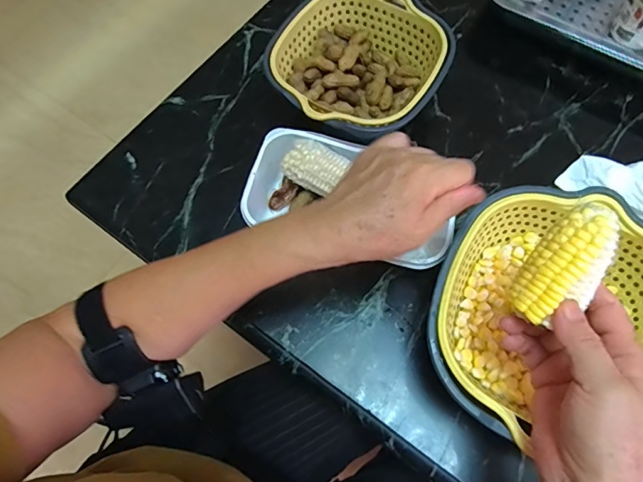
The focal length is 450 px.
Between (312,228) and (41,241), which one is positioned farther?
(41,241)

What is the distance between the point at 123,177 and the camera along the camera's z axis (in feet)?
1.58

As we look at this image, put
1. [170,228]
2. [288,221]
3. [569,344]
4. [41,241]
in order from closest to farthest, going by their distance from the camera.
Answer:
[569,344] < [288,221] < [170,228] < [41,241]

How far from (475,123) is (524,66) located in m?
0.11

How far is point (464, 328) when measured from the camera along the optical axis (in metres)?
0.37

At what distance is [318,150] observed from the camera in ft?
1.36

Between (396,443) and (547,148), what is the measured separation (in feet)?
1.11

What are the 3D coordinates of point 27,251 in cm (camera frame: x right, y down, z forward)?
(-70.6, 2.7, 110.9)

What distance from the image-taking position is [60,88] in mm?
1256

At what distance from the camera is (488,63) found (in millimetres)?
518

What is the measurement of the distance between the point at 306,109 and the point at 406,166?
15.8 cm

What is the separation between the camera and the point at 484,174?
0.46 m

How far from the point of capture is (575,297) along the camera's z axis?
0.861 ft

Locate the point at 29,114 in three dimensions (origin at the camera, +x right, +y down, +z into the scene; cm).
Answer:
(-72.4, -31.4, 114.1)

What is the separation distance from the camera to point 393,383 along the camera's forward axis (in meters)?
0.39

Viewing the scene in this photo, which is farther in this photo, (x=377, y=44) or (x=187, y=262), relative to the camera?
(x=377, y=44)

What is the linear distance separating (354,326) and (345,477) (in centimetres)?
22.4

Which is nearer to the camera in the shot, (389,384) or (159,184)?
(389,384)

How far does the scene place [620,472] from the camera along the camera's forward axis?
0.729 ft

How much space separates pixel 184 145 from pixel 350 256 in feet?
0.93

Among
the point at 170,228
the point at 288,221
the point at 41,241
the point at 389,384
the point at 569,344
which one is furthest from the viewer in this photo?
the point at 41,241

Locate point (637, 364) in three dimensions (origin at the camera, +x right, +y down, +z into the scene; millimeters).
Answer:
(180, 71, 245)

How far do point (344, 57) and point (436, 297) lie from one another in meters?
0.28
